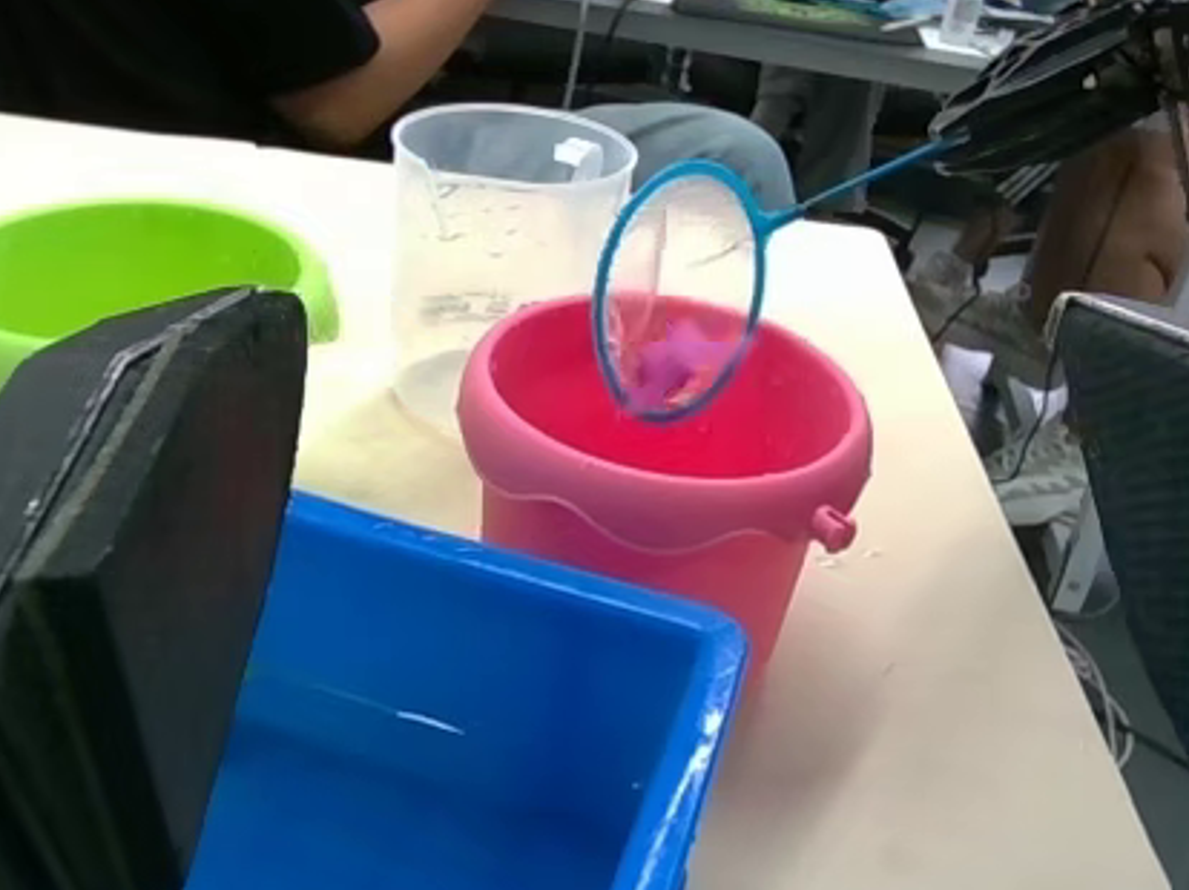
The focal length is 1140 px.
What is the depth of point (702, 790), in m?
0.201
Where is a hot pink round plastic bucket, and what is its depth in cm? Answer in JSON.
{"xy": [707, 509], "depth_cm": 26.5}
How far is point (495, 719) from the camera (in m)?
0.259
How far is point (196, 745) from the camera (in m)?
0.073
